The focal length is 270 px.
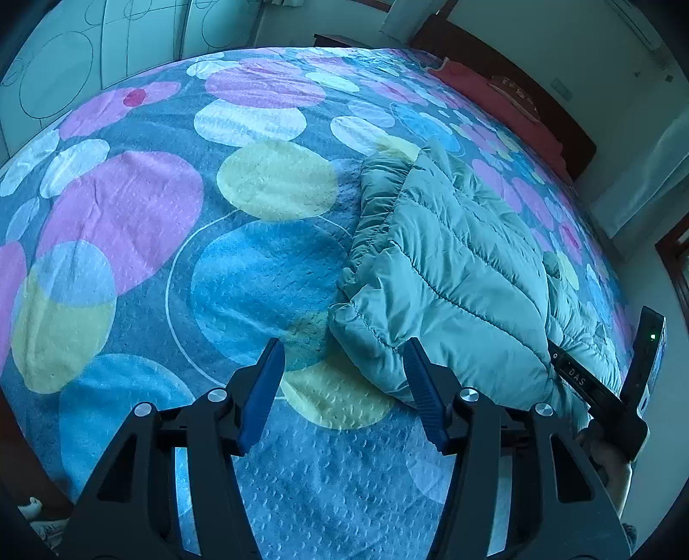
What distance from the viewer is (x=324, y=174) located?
23.5 cm

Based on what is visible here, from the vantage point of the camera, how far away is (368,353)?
12.8 cm

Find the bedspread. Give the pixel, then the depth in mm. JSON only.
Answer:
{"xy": [172, 215], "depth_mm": 158}

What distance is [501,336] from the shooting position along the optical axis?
15.8cm

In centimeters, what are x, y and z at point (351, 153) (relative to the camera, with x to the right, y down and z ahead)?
(0.6, -13.8, 26.9)

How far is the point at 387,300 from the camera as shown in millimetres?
139

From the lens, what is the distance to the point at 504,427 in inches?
2.42

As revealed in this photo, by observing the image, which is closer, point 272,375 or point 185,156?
point 272,375

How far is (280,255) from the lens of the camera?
17.8 centimetres

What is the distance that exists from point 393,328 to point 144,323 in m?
0.142

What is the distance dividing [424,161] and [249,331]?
0.703ft

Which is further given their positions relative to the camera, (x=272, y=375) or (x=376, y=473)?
(x=376, y=473)

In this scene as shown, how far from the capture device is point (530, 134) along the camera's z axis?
1.011 m

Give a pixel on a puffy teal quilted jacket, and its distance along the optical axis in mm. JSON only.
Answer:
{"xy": [456, 267], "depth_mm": 174}

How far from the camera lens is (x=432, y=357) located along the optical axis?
0.144m

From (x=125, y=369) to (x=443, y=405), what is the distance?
155mm

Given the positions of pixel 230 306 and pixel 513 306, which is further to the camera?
pixel 513 306

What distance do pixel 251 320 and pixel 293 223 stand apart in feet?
0.268

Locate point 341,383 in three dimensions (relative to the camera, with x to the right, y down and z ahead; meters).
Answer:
(-0.002, 0.062, 0.150)
